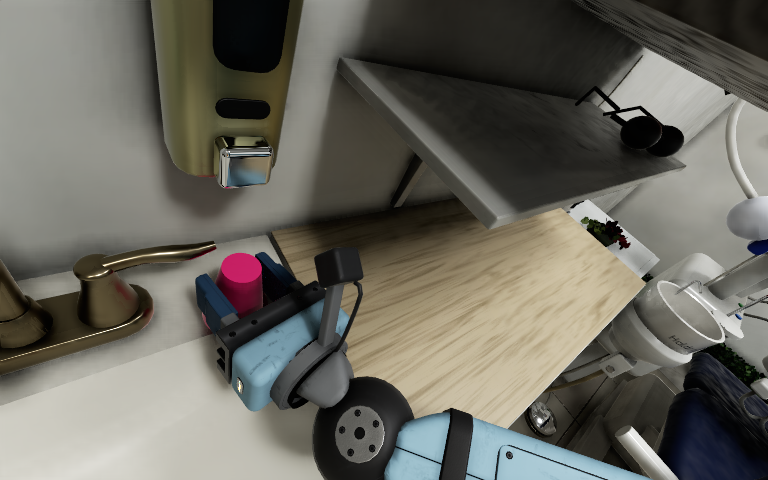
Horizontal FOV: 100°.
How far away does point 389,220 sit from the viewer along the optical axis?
52.7 centimetres

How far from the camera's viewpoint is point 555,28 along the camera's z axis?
1.429 ft

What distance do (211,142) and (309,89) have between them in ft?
0.40

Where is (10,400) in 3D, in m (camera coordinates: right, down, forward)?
(-0.271, 0.117, 0.235)

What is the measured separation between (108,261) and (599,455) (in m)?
1.76

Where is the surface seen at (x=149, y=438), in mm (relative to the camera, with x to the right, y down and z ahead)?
(-218, 184, 300)

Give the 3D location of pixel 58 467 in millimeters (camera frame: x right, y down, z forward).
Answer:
(-267, 187, 266)

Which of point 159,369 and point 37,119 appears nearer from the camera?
point 37,119

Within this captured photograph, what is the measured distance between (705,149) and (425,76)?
7.154ft

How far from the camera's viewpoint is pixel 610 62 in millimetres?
593

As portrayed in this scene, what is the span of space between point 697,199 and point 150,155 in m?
2.45

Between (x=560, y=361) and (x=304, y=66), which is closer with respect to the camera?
(x=304, y=66)

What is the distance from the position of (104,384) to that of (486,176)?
1.161ft

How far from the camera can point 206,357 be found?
32.1 centimetres

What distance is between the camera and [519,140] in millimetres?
322

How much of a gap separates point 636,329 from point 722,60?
2.783 feet

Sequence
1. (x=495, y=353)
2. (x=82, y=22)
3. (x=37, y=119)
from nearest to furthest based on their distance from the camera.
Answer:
(x=82, y=22), (x=37, y=119), (x=495, y=353)

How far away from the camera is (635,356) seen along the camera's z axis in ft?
2.83

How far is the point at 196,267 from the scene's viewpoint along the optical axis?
14.05 inches

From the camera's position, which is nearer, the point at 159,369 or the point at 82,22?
the point at 82,22

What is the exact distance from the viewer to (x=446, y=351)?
0.40 metres

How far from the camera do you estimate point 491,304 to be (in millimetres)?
482

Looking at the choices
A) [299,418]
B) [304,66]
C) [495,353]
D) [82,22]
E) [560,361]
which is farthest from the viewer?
[560,361]
